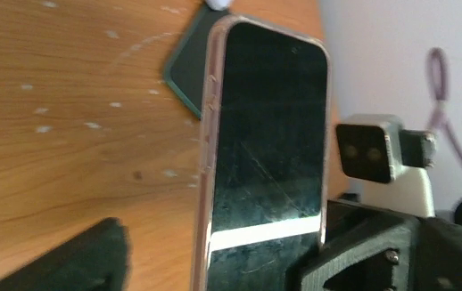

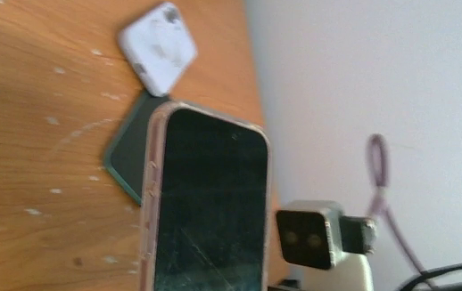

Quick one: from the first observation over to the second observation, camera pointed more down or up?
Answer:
up
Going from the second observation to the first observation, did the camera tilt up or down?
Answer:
down
